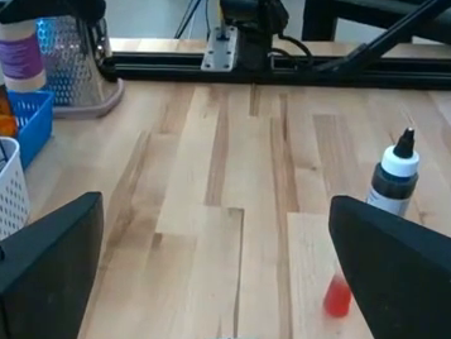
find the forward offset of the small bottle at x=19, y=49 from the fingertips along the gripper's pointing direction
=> 15 in
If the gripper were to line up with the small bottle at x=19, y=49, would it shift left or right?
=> left
